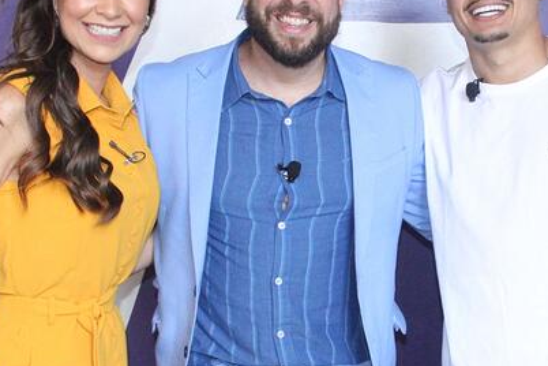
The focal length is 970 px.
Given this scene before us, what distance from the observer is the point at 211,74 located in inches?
87.5

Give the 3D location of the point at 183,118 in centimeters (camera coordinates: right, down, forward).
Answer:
(-20, -15, 219)

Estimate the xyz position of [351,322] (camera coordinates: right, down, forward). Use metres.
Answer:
(0.18, 0.33, 2.26)

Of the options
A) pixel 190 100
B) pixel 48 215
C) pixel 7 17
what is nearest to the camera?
pixel 48 215

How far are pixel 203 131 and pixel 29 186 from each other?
0.46 meters

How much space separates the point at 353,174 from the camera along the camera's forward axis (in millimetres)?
2160

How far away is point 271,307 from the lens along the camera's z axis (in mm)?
2176

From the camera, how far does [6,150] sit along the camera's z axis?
1796 mm

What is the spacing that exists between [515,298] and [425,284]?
0.75m

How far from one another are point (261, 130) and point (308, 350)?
51 cm

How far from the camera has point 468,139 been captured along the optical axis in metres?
2.14

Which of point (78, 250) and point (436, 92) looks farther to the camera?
point (436, 92)

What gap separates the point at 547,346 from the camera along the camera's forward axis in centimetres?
203

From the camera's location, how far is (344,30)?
2711 millimetres

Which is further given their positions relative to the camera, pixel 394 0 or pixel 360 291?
pixel 394 0

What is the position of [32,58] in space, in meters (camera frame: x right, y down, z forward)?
(-0.48, -0.25, 1.94)

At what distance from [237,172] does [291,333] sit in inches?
15.1

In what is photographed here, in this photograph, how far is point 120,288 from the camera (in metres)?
2.74

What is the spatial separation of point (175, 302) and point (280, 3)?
2.36ft

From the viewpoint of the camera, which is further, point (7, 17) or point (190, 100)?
point (7, 17)

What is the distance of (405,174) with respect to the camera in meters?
2.22

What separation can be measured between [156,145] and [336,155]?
41 cm

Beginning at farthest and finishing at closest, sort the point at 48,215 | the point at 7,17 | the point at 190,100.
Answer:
the point at 7,17, the point at 190,100, the point at 48,215
